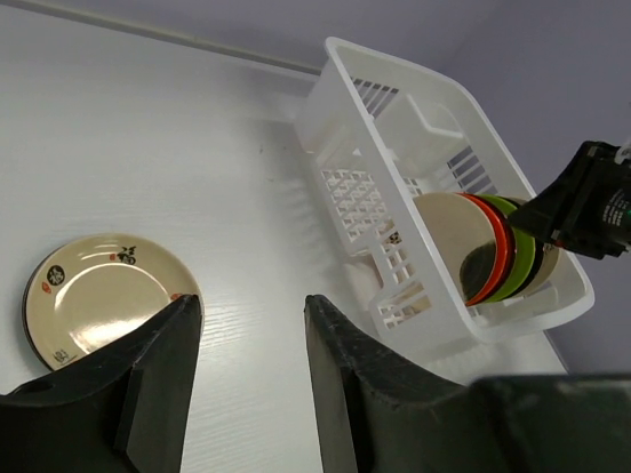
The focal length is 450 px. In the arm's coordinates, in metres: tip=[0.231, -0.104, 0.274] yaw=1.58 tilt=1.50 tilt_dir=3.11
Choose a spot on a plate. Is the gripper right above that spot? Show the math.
Plate: at (101, 286)
Going straight down, the gripper lands at: (98, 445)
Error right in the image ≈ -0.025 m
Error up in the image ≈ 0.132 m
Image right, in the arm's axes = (cos(yaw), sin(yaw)) = (cos(1.58), sin(1.58)) = (-0.009, 1.000)
Image up, in the arm's axes = (-sin(yaw), cos(yaw)) = (-1.000, -0.009)
Move = error right × image right + error up × image up = -0.025 × (-0.009, 1.000) + 0.132 × (-1.000, -0.009) = (-0.132, -0.026) m
Goal = tip + move = (0.231, -0.104) + (-0.132, -0.026) = (0.099, -0.130) m
Length of the move = √((-0.132)² + (-0.026)²) = 0.135 m
Lined up (within 0.02 m)? 0.135 ≥ 0.02, so no
